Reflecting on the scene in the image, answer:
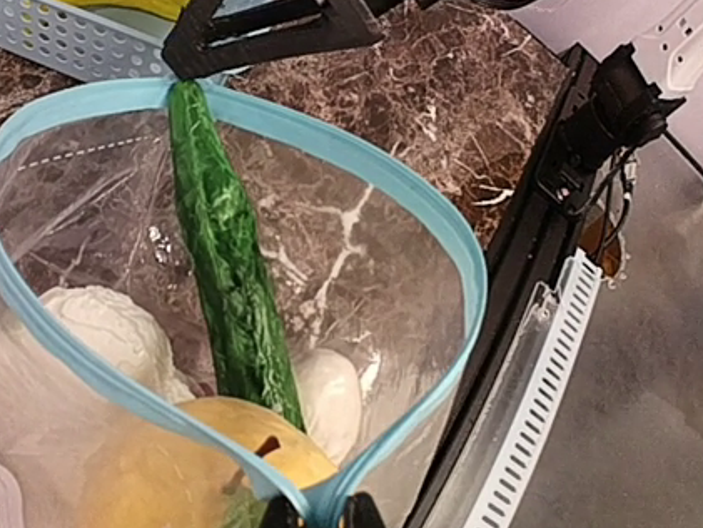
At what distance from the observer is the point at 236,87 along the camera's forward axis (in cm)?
44.4

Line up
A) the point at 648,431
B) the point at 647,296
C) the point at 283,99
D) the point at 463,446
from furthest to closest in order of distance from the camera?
the point at 647,296, the point at 648,431, the point at 283,99, the point at 463,446

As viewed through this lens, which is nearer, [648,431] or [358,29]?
[358,29]

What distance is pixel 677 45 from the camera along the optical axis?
1.388ft

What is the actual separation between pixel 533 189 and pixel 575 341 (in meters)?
0.15

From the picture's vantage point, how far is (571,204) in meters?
0.56

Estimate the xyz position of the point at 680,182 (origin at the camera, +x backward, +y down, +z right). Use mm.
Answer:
(-700, -102, 457)

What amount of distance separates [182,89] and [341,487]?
6.47 inches

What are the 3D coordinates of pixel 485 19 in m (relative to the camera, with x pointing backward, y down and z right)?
(-0.642, -0.294, 0.167)

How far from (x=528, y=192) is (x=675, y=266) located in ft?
0.79

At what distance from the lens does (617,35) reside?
0.68 meters

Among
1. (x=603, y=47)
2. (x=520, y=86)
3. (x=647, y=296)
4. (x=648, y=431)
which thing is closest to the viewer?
(x=648, y=431)

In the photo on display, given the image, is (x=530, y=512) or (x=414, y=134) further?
(x=414, y=134)

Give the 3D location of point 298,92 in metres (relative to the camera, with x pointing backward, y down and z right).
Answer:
(-0.469, -0.145, -0.045)

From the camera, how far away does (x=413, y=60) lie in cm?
55.1

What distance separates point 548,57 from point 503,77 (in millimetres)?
115

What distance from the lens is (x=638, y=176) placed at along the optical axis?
0.65 m

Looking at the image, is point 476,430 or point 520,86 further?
point 520,86

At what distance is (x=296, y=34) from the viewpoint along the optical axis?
190mm

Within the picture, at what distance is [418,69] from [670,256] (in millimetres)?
377

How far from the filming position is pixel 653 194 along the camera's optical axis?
2.148ft

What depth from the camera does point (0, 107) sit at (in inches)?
13.77

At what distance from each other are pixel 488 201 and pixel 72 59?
1.223ft
